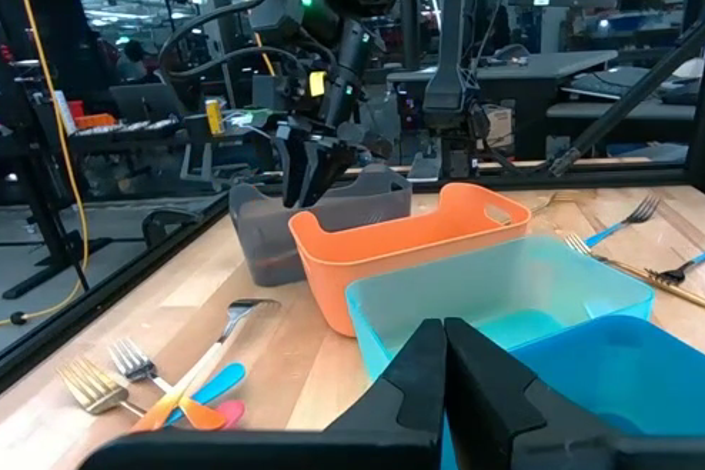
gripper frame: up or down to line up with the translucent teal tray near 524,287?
down
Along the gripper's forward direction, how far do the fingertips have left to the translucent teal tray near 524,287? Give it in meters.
0.277 meters
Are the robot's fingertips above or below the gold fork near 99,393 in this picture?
above
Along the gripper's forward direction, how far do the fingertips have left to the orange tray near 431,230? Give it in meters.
0.391 meters
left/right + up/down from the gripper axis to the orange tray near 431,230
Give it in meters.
0.027 meters to the right; 0.092 meters down
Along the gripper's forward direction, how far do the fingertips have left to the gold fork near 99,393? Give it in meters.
0.188 meters
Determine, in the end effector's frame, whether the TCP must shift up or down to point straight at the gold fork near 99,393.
down
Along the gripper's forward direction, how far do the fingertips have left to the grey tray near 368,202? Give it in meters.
0.382 meters
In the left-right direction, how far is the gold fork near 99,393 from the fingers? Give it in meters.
0.232 meters to the left
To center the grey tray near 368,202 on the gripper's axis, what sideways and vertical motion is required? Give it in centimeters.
4.1 centimeters to the left; 5.8 centimeters down
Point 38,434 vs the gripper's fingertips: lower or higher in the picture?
lower
